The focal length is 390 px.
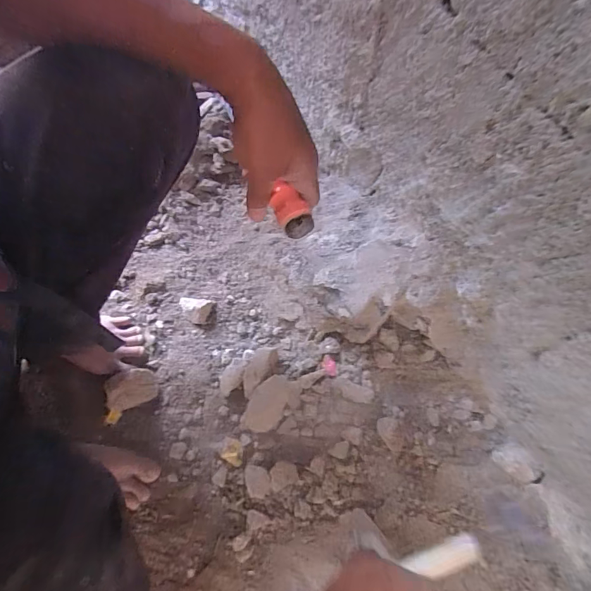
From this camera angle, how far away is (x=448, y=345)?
0.54 m

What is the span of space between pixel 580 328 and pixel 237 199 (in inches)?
22.69

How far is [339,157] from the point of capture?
0.63 meters

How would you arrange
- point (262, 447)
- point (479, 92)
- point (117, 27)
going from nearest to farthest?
point (117, 27) → point (479, 92) → point (262, 447)

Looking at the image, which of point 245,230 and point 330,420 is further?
point 245,230

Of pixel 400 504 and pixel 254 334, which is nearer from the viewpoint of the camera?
pixel 400 504

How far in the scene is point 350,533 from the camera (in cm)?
54.3

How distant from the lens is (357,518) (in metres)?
0.54

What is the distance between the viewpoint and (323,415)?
1.899ft

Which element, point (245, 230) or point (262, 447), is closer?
point (262, 447)

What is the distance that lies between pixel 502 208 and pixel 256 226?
430 millimetres

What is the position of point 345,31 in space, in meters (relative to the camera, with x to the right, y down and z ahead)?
(0.057, -0.301, 0.449)

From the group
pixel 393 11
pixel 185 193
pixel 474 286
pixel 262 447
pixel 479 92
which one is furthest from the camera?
pixel 185 193

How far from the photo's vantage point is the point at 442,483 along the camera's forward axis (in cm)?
55.5

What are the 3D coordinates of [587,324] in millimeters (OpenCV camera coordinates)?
(255, 25, 345)

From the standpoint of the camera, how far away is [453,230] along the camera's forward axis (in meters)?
0.44

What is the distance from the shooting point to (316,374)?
585mm

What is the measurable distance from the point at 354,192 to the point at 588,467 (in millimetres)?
465

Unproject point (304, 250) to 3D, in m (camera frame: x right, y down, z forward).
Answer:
(0.014, -0.070, 0.618)

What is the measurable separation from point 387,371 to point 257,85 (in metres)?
0.43

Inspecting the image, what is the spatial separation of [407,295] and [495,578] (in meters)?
0.39

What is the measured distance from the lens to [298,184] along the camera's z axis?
0.37 m

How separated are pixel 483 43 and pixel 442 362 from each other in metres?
0.41
